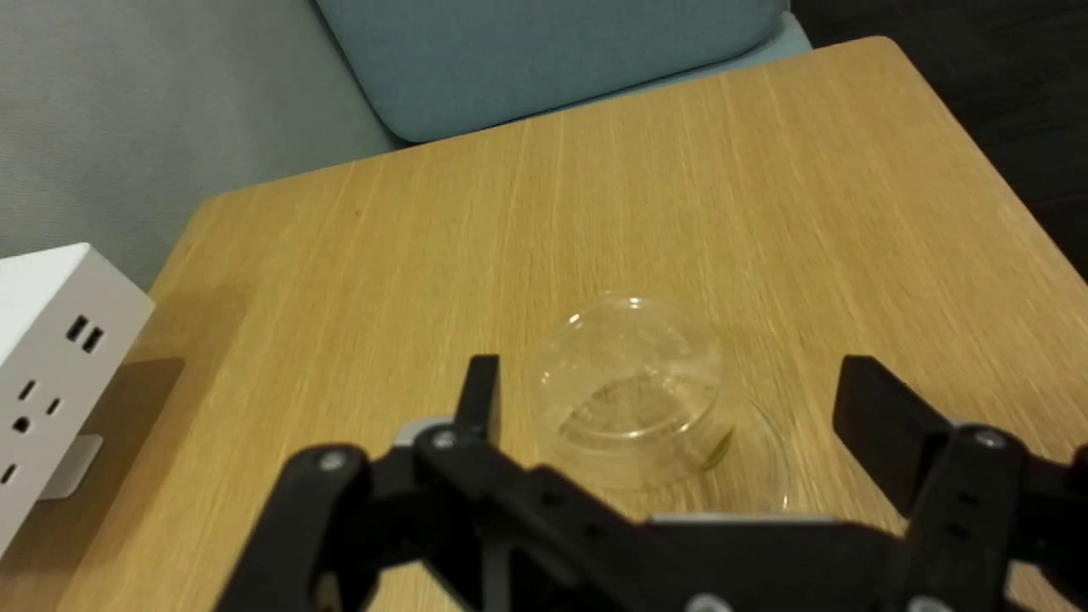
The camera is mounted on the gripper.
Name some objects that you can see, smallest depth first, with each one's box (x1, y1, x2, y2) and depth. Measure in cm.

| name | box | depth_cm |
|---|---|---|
| clear plastic container | [527, 296, 785, 512] | 26.2 |
| white power strip | [0, 244, 154, 555] | 28.2 |
| blue-gray chair | [0, 0, 810, 286] | 52.8 |

